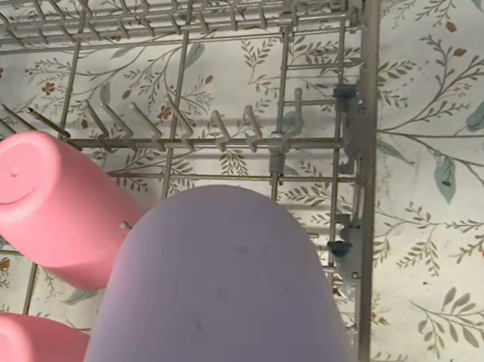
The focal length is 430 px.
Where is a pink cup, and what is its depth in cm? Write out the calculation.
Location: (51, 201)
Endpoints: (24, 256), (86, 157)
Apparent size = sqrt((86 - 24)^2 + (256 - 157)^2) = 117 px
Physical size: about 6.9 cm
Depth = focal length * physical size / apparent size = 430 * 6.9 / 117 = 25.4 cm
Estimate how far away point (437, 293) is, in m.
0.312
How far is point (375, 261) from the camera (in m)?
0.328
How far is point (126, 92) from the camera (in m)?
0.428
